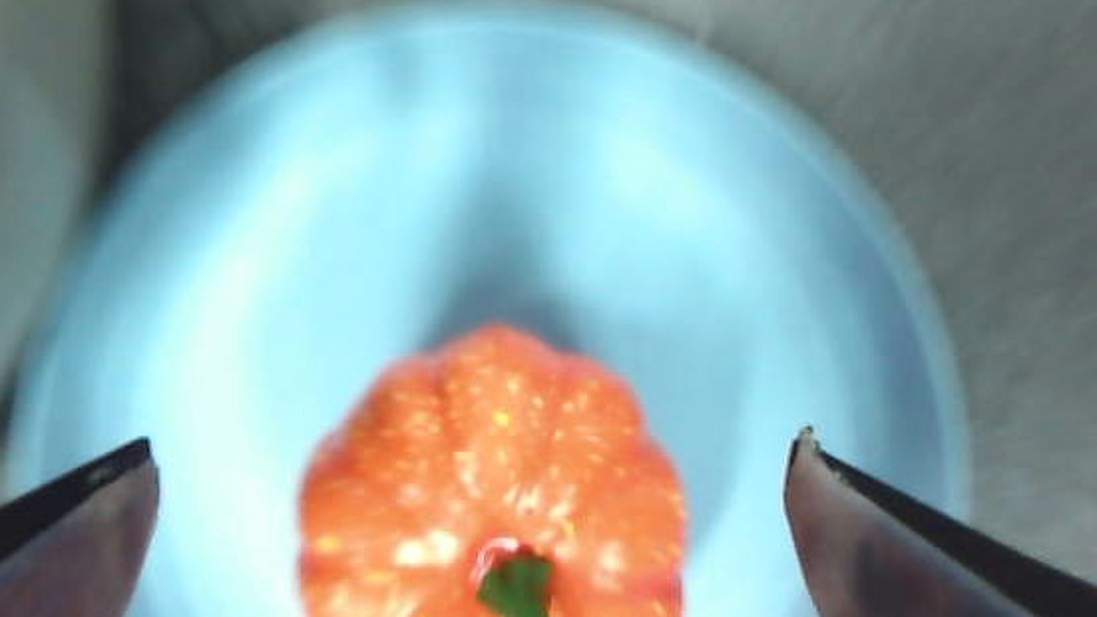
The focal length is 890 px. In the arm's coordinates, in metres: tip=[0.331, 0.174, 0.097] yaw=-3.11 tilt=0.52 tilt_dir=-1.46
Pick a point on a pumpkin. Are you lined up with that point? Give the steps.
Pumpkin: at (494, 534)
Spot straight below the gripper: (480, 456)
Error right in the image ≈ 0.003 m
Error up in the image ≈ -0.014 m
Image right, in the arm's axes = (cos(yaw), sin(yaw)) = (cos(-3.11), sin(-3.11)) = (-1.000, -0.032)
Image up, in the arm's axes = (-sin(yaw), cos(yaw)) = (0.032, -1.000)
Move = error right × image right + error up × image up = 0.003 × (-1.000, -0.032) + (-0.014) × (0.032, -1.000) = (-0.003, 0.014) m
Target = tip + move = (0.331, 0.174) + (-0.003, 0.014) = (0.328, 0.188) m
Distance to move = √((-0.003)² + 0.014²) = 0.014 m
Lined up (within 0.02 m)? 0.014 < 0.02, so yes
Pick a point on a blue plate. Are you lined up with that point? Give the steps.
Blue plate: at (323, 213)
Spot straight below the gripper: (480, 456)
Error right in the image ≈ -0.041 m
Error up in the image ≈ 0.056 m
Image right, in the arm's axes = (cos(yaw), sin(yaw)) = (cos(-3.11), sin(-3.11)) = (-1.000, -0.032)
Image up, in the arm's axes = (-sin(yaw), cos(yaw)) = (0.032, -1.000)
Move = error right × image right + error up × image up = -0.041 × (-1.000, -0.032) + 0.056 × (0.032, -1.000) = (0.043, -0.055) m
Target = tip + move = (0.331, 0.174) + (0.043, -0.055) = (0.374, 0.119) m
Distance to move = √(0.043² + (-0.055)²) = 0.070 m
Lined up (within 0.02 m)? 0.070 ≥ 0.02, so no
